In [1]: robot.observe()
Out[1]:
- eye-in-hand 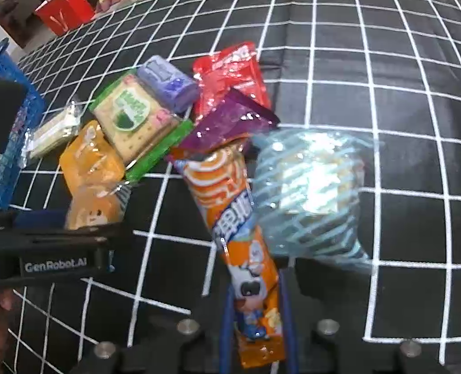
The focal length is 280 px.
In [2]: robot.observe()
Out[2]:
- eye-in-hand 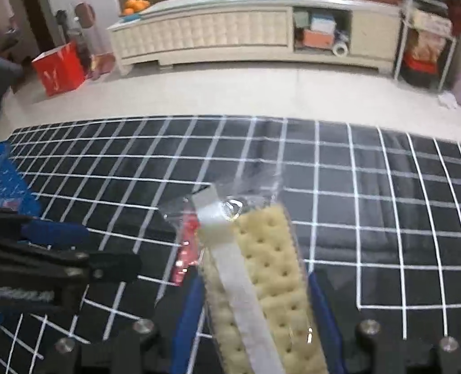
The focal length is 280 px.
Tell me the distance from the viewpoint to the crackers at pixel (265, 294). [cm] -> About 10.5 cm
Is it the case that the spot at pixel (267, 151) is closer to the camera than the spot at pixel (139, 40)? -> Yes
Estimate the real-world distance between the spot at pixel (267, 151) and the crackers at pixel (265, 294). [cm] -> About 30.3 cm
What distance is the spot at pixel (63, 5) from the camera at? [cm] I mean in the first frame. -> About 137.5 cm
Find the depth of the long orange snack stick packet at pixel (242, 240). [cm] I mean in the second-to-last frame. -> About 10.4 cm
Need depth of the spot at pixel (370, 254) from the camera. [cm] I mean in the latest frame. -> About 26.6 cm
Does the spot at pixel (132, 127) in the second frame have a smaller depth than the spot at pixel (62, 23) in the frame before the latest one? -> Yes
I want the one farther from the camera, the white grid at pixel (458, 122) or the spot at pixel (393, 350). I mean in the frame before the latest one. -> The white grid at pixel (458, 122)
